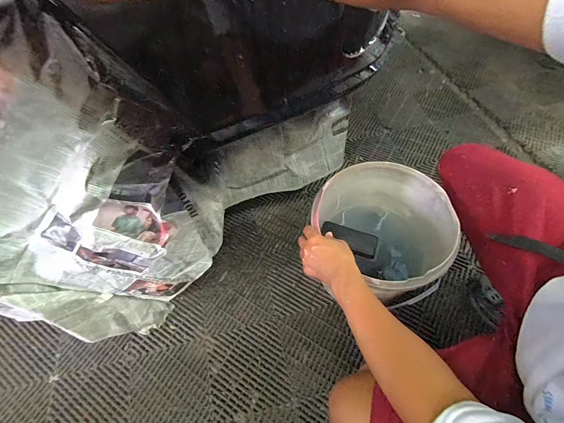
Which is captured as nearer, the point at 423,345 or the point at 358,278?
the point at 423,345

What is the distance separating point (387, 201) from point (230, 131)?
0.474 m

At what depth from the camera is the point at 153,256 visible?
0.499 m

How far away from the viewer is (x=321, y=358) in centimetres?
72.6

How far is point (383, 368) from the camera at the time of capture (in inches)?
14.60

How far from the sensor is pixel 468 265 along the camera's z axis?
0.830 meters

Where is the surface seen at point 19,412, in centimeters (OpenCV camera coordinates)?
(-65.2, 49.9, 69.5)

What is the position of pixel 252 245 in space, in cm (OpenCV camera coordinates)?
(-9.6, 11.2, 91.4)

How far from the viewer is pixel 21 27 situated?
10.68 inches

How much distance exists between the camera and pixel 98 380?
72.8 centimetres

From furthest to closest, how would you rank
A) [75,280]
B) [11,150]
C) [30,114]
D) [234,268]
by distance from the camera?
1. [234,268]
2. [75,280]
3. [11,150]
4. [30,114]

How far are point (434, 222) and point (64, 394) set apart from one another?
1.017 meters

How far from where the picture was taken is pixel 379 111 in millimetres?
1216

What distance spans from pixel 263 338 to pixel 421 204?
53.7cm

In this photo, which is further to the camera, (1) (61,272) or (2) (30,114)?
(1) (61,272)

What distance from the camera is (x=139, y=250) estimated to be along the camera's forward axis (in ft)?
1.580

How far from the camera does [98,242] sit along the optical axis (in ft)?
1.451

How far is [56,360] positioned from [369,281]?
0.855m

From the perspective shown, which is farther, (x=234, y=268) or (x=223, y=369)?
(x=234, y=268)

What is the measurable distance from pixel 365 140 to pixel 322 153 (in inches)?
16.64

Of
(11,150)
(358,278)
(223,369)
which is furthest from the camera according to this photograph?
(223,369)

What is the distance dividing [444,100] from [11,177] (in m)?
1.432

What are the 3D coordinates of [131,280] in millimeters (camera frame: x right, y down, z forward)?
(-310, 142, 576)
